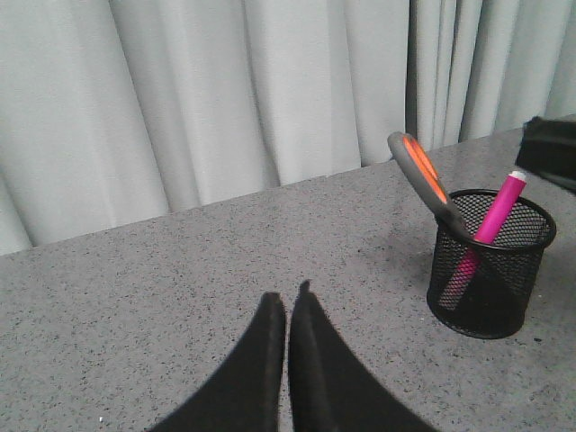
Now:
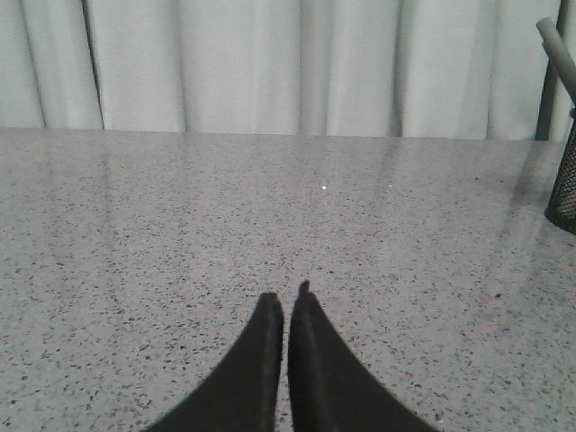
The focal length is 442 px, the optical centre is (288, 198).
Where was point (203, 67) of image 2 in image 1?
[31, 169]
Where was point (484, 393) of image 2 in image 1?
out of view
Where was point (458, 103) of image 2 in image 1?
[329, 142]
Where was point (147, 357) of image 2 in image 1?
out of view
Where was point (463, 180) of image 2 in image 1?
[346, 257]
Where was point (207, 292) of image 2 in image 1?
out of view
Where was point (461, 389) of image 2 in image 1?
out of view
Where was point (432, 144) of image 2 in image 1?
[311, 193]
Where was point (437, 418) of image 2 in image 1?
out of view
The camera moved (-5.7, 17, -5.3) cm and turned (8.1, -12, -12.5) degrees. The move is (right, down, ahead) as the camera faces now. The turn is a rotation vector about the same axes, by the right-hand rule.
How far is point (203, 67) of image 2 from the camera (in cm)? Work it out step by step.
Match in image 1: (31, 169)
Lens distortion: small
With the camera's turn undone = (31, 169) rotated by (-8.1, 12, 12.5) degrees = (148, 191)
Disparity in y = 191 - 67 = 124 px
Pixels from centre = 191 - 198 = -7 px
Depth = (focal length * move down - pixels from centre * move ahead) / disparity = (442 * 17 - (-7) * (-5.3)) / 124 = (7514 - 37.1) / 124 = 7476.9 / 124 = 60.3 cm
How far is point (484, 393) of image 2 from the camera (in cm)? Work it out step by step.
Match in image 1: out of view, so can't triangulate
Depth: about 21.3 cm
